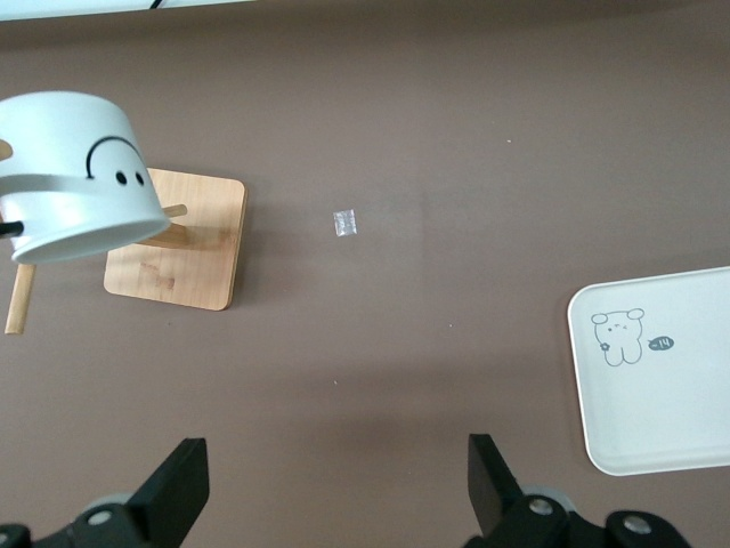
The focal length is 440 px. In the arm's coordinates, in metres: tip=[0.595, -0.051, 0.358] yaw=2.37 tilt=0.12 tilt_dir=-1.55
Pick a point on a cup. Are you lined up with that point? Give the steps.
Cup: at (80, 171)
Spot straight below the gripper: (386, 328)
Offset right in the image ≈ -0.166 m
Offset up in the image ≈ 0.129 m
Image right, in the arm's axes = (cos(yaw), sin(yaw)) = (cos(2.37), sin(2.37)) = (-0.717, 0.697)
Image up, in the arm's axes = (-sin(yaw), cos(yaw)) = (-0.697, -0.717)
Move = offset right * image right + offset up * image up = -0.166 * (-0.717, 0.697) + 0.129 * (-0.697, -0.717) = (0.029, -0.208) m
Goal = tip + move = (0.595, -0.051) + (0.029, -0.208) = (0.624, -0.259) m
Length of the move = sqrt(0.029^2 + (-0.208)^2) = 0.210 m
Lined up (within 0.02 m)? 0.210 >= 0.02, so no
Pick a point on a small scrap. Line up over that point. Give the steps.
Small scrap: at (343, 223)
Spot straight below the gripper: (386, 328)
Offset right in the image ≈ -0.048 m
Offset up in the image ≈ 0.127 m
Image right, in the arm's axes = (cos(yaw), sin(yaw)) = (cos(2.37), sin(2.37)) = (-0.717, 0.697)
Image up, in the arm's axes = (-sin(yaw), cos(yaw)) = (-0.697, -0.717)
Move = offset right * image right + offset up * image up = -0.048 * (-0.717, 0.697) + 0.127 * (-0.697, -0.717) = (-0.054, -0.125) m
Goal = tip + move = (0.595, -0.051) + (-0.054, -0.125) = (0.541, -0.176) m
Length of the move = sqrt((-0.054)^2 + (-0.125)^2) = 0.136 m
Already lined up (within 0.02 m)? 0.136 >= 0.02, so no
